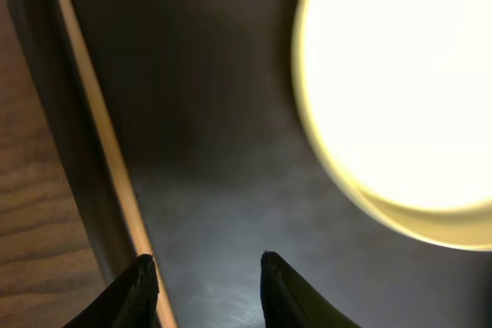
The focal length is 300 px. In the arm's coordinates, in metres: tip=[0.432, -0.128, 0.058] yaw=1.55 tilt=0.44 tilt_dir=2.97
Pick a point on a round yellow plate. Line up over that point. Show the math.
Round yellow plate: pixel (392, 57)
Where the gripper would land: (192, 226)
Gap right in the picture ≈ 0.106 m
Gap up in the picture ≈ 0.091 m
Picture right, in the arm's axes = (cos(yaw), sin(yaw)) = (cos(1.55), sin(1.55)) = (0.021, 1.000)
Picture up, in the arm's axes = (-sin(yaw), cos(yaw)) = (-1.000, 0.021)
Move = gap right × picture right + gap up × picture up = 0.106 × (0.021, 1.000) + 0.091 × (-1.000, 0.021) = (-0.089, 0.108) m
New position = tip + move = (0.432, -0.128) + (-0.089, 0.108) = (0.343, -0.020) m
Length of the move = √((-0.089)² + 0.108²) = 0.140 m
Lined up to begin with (within 0.02 m)? 0.140 ≥ 0.02, so no
